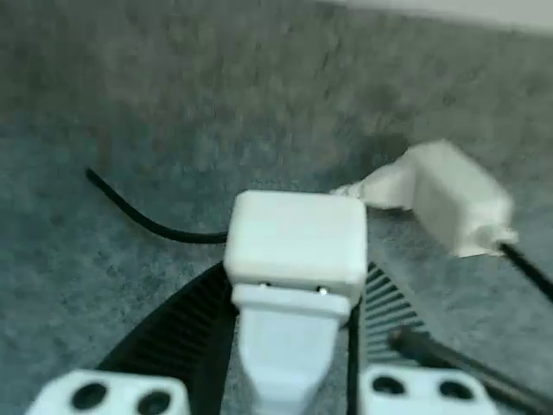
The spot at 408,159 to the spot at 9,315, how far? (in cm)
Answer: 19 cm.
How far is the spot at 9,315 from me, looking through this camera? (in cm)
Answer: 16 cm.
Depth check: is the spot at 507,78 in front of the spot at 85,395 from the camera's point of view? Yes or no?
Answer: No.
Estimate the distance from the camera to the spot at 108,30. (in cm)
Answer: 21 cm.
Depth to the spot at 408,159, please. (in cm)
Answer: 18 cm.
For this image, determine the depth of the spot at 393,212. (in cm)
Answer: 19 cm.
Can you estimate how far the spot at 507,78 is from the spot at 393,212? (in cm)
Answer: 10 cm.
